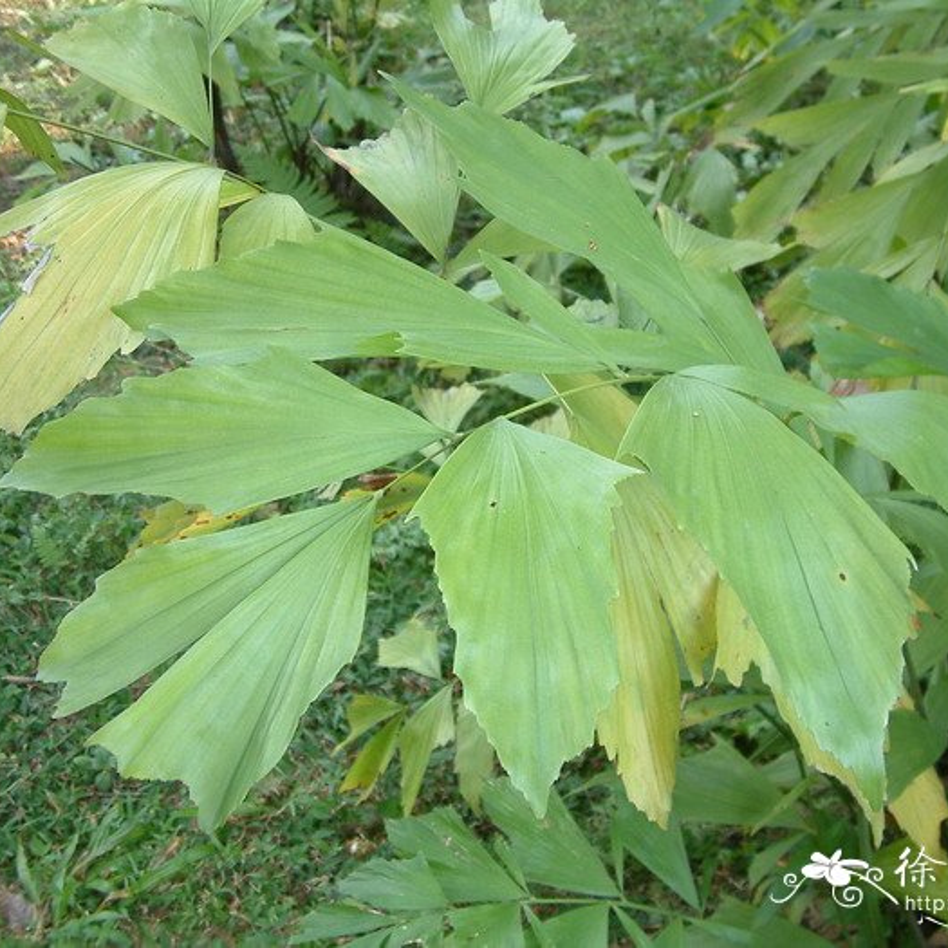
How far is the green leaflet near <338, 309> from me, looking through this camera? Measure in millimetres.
about 824 mm
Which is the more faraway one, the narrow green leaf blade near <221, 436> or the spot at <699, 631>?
the spot at <699, 631>
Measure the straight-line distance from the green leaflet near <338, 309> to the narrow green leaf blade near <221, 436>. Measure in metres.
about 0.097 m
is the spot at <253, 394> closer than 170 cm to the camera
yes
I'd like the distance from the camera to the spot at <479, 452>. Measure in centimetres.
about 78.5 cm
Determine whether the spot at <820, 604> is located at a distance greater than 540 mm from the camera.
yes
